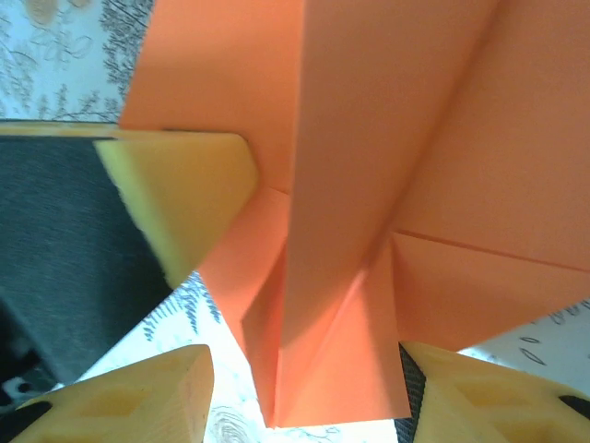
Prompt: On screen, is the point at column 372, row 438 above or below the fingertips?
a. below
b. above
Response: a

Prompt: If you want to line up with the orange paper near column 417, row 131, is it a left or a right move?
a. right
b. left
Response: a

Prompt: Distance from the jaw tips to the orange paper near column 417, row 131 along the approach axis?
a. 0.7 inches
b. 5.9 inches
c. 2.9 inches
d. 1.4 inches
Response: a

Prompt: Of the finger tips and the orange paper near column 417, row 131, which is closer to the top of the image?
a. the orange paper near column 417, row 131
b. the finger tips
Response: a

